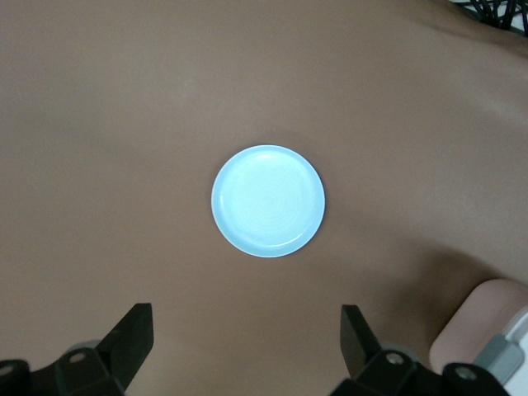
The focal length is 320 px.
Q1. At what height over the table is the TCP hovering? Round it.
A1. I'd estimate 38 centimeters.

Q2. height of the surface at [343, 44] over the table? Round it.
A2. Its height is 0 centimeters.

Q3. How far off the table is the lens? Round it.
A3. The camera is at 53 centimeters.

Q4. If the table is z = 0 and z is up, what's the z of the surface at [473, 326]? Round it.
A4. It's 7 centimeters up.

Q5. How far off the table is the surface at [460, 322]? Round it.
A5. Its height is 4 centimeters.

